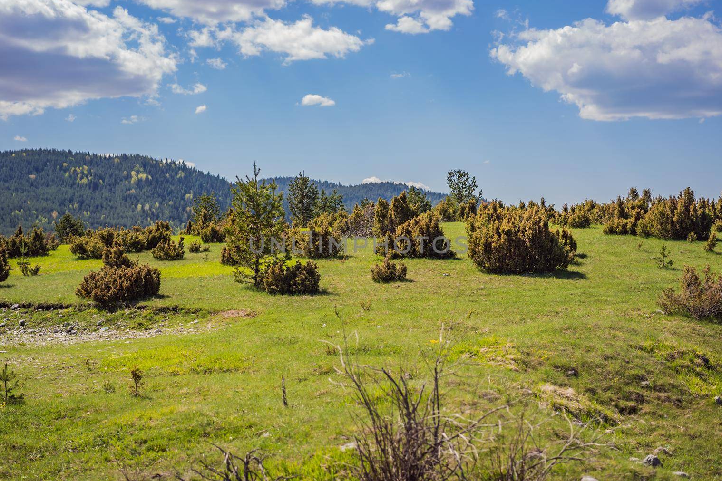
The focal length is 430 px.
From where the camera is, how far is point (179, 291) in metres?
22.5

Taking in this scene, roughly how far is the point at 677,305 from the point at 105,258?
32.9m

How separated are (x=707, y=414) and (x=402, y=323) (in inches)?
328

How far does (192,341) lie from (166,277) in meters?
13.5

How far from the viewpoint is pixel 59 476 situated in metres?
6.94

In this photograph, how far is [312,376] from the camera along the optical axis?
10.8 m

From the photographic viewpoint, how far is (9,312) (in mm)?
20053

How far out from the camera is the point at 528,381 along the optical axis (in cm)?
949

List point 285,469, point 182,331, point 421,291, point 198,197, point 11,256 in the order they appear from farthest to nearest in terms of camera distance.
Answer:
1. point 198,197
2. point 11,256
3. point 421,291
4. point 182,331
5. point 285,469

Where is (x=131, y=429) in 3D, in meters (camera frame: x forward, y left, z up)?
(8.39, 4.54, -3.74)

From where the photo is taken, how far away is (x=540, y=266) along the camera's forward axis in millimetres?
23661

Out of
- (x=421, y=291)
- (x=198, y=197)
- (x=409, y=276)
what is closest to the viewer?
(x=421, y=291)

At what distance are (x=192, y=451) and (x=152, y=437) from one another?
1190 millimetres

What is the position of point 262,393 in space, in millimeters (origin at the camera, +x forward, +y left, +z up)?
(9844, 2271, -3549)

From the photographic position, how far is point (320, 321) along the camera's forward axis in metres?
16.1

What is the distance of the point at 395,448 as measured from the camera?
419 cm

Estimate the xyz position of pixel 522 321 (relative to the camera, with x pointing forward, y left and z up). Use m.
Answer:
(14.97, -5.64, -2.84)

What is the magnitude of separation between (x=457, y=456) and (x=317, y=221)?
40427 millimetres

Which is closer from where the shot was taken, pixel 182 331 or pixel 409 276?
pixel 182 331

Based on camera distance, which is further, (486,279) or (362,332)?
(486,279)

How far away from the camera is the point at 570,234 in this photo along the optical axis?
25679 mm

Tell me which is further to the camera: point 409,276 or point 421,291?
point 409,276

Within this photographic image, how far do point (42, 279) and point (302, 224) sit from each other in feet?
125
